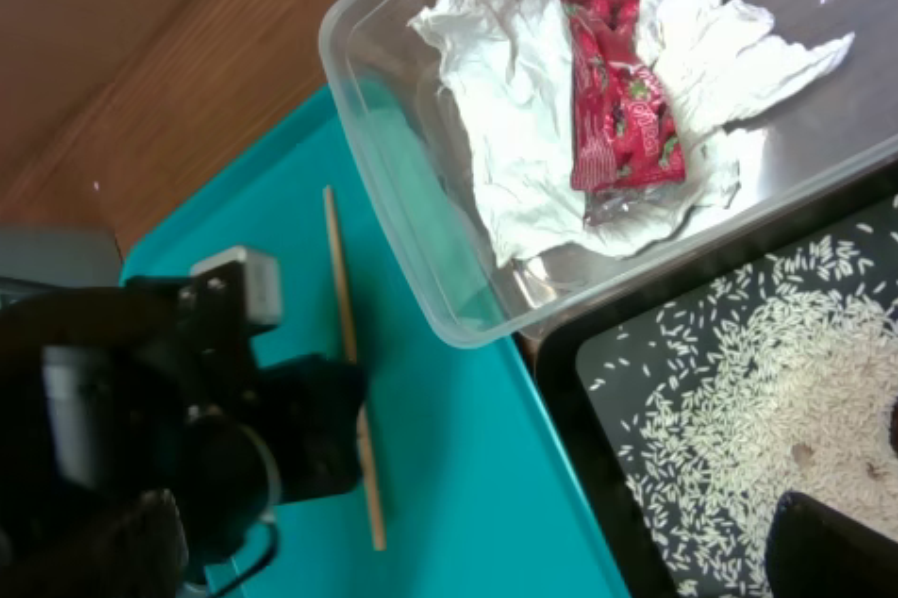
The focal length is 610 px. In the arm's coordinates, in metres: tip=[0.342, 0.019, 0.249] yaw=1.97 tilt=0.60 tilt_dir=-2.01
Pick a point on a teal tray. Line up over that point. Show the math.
Teal tray: pixel (497, 566)
Where the gripper would land: (672, 369)
Error right in the image ~ -0.100 m
Error up in the image ~ -0.124 m
Image right, in the arm's axes = (cos(yaw), sin(yaw)) = (cos(1.97), sin(1.97)) = (-0.389, 0.921)
Image up, in the arm's axes = (-sin(yaw), cos(yaw)) = (-0.921, -0.389)
Move = error right * image right + error up * image up = -0.100 * (-0.389, 0.921) + (-0.124) * (-0.921, -0.389) = (0.153, -0.044) m
New position = tip + move = (0.342, 0.019) + (0.153, -0.044) = (0.495, -0.025) m
Distance to move = sqrt(0.153**2 + (-0.044)**2) = 0.159 m
Lined up before the move (within 0.02 m)? 0.159 >= 0.02, so no
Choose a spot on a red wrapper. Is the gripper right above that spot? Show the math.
Red wrapper: pixel (625, 134)
Where the gripper would land: (672, 369)
Error right in the image ~ -0.017 m
Error up in the image ~ 0.115 m
Image right, in the arm's axes = (cos(yaw), sin(yaw)) = (cos(1.97), sin(1.97)) = (-0.389, 0.921)
Image up, in the arm's axes = (-sin(yaw), cos(yaw)) = (-0.921, -0.389)
Move = error right * image right + error up * image up = -0.017 * (-0.389, 0.921) + 0.115 * (-0.921, -0.389) = (-0.099, -0.060) m
New position = tip + move = (0.342, 0.019) + (-0.099, -0.060) = (0.243, -0.041) m
Distance to move = sqrt((-0.099)**2 + (-0.060)**2) = 0.116 m
Lined up (within 0.02 m)? 0.116 >= 0.02, so no
